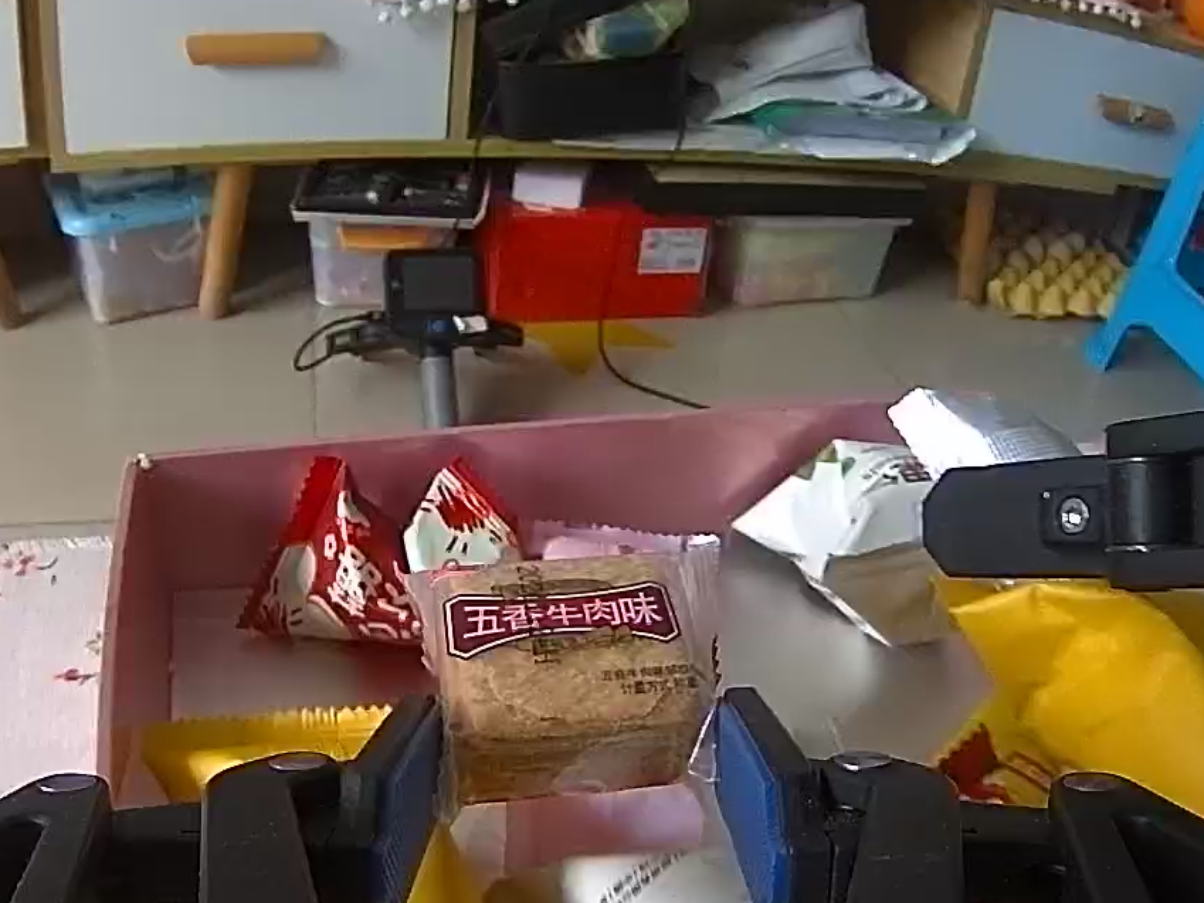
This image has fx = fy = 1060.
For a two-finger grasp, how wide is the brown biscuit packet? No need to be exact. Don't use digits. -> four centimetres
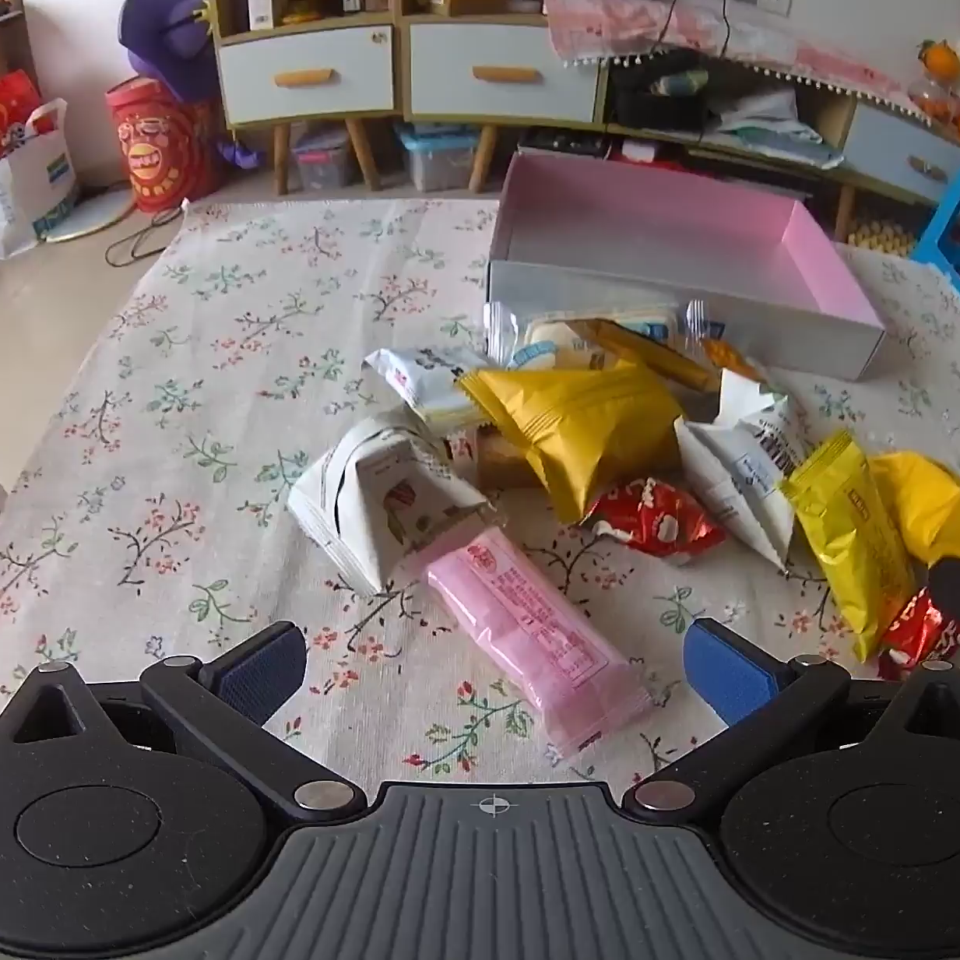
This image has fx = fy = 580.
For a two-finger grasp, how wide is the white packet at 380,501? No need to be exact. Don't use digits. -> six centimetres
